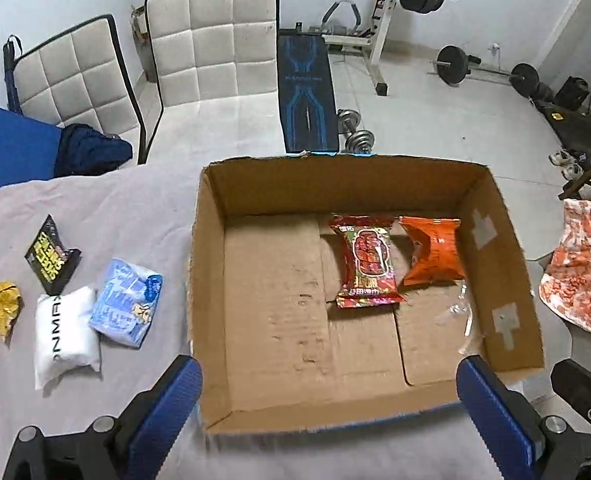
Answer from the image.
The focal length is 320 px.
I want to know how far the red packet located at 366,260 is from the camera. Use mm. 362mm.
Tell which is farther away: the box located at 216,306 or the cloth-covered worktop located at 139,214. Probably the cloth-covered worktop.
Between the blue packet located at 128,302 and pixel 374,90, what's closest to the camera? The blue packet located at 128,302 is closer to the camera.
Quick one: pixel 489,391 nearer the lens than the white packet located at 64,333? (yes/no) Yes
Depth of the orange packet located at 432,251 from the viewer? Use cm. About 34.3cm.
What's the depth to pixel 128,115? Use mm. Approximately 888mm.
